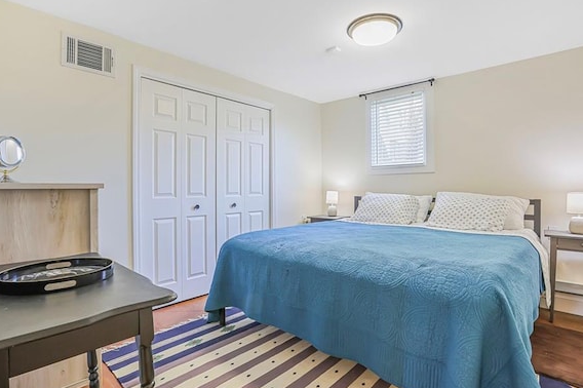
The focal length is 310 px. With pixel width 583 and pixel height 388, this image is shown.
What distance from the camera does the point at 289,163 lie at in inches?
167

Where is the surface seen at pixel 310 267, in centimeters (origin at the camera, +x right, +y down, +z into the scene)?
(12, 44, 184)

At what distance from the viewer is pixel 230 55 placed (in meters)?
2.99

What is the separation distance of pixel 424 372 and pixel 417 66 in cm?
288

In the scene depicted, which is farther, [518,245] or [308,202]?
[308,202]

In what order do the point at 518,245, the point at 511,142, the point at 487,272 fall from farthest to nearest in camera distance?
the point at 511,142 > the point at 518,245 > the point at 487,272

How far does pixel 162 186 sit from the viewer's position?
9.69 ft

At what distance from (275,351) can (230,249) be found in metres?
0.78

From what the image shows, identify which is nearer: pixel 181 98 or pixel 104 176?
pixel 104 176

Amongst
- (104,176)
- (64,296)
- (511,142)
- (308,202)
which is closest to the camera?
(64,296)

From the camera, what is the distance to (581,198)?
8.02 ft

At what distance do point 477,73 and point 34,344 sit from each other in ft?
13.0

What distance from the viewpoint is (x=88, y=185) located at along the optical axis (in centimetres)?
164

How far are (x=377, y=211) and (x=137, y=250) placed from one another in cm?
243

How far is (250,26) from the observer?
242 cm

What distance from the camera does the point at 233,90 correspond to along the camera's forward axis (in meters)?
3.51

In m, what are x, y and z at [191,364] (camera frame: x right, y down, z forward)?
(-0.62, 1.06, 1.96)

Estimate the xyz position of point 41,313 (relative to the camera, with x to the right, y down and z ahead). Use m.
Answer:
(-0.62, 0.29, 0.78)

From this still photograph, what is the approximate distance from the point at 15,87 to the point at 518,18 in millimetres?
3657

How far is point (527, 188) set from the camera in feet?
9.73

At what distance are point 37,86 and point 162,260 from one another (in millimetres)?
1687

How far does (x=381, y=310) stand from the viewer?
1.50 m
